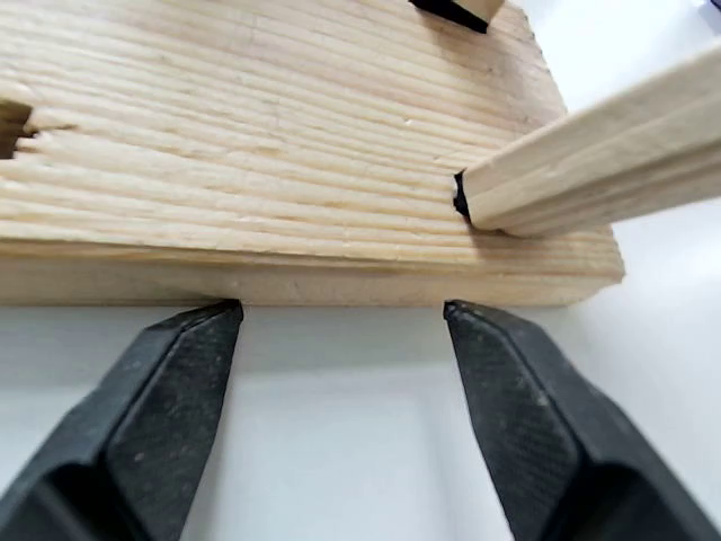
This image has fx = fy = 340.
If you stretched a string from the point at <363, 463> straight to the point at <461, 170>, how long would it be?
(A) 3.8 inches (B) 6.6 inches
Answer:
(A) 3.8 inches
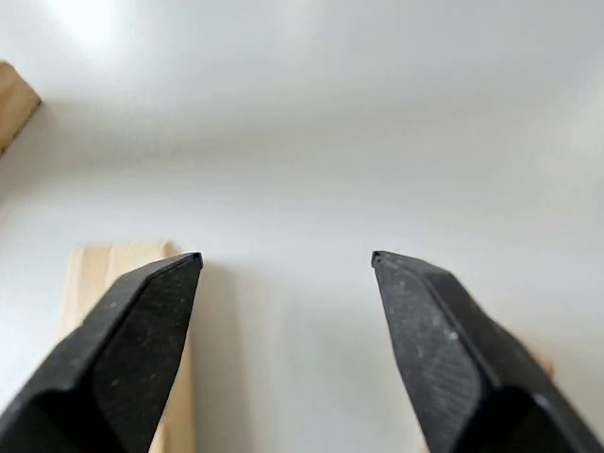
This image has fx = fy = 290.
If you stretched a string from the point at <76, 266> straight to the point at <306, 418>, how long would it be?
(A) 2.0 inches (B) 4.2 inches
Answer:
(B) 4.2 inches
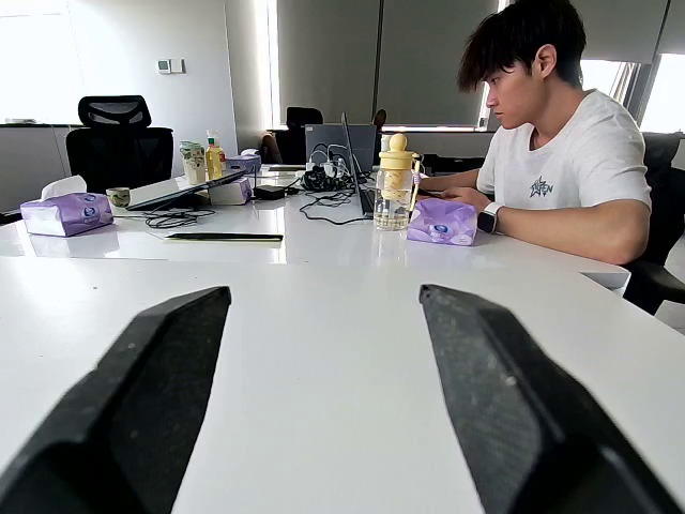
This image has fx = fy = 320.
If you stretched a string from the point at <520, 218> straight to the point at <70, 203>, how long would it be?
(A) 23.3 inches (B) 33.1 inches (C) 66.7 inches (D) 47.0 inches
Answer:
(B) 33.1 inches
